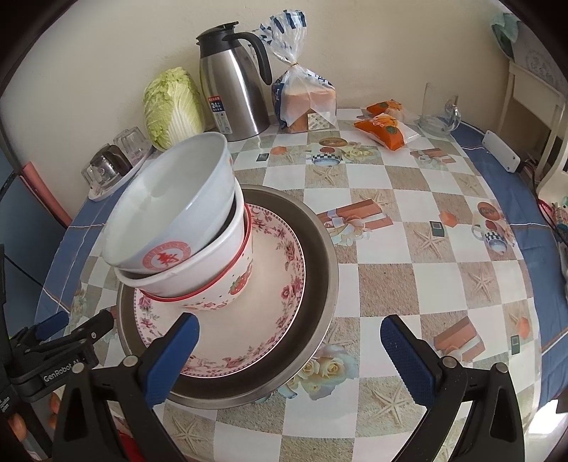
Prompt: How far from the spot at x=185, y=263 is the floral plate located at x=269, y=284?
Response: 0.106 m

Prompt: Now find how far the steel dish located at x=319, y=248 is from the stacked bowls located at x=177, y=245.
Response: 0.120 m

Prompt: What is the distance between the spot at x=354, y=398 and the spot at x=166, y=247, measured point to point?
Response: 0.190 m

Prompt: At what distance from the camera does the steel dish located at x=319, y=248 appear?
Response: 0.186 m

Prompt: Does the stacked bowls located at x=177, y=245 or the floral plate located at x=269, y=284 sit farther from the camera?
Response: the floral plate

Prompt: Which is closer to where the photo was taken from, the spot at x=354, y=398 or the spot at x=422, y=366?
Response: the spot at x=422, y=366

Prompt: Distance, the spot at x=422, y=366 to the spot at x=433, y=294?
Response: 0.174 m

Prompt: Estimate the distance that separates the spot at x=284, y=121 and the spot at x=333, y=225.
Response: 0.262 m

